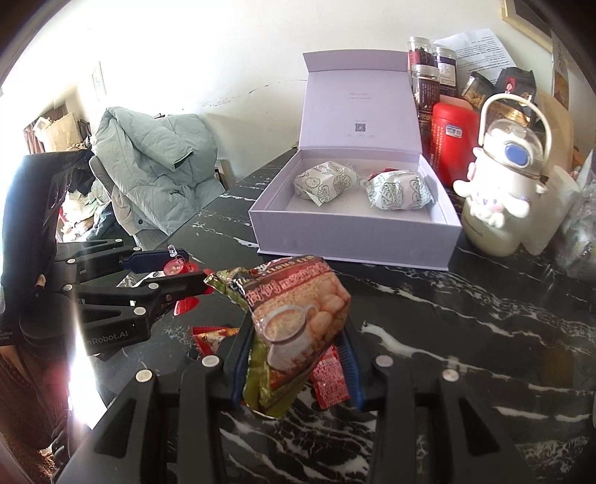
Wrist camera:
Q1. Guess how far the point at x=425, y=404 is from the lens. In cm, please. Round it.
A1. 6 cm.

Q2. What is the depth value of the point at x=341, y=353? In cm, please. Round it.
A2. 9 cm.

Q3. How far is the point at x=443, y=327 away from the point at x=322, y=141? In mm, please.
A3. 353 mm.

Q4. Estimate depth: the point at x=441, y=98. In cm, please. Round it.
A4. 31 cm.

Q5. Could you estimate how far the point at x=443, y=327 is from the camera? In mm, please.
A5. 170 mm.

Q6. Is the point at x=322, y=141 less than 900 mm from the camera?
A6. Yep.

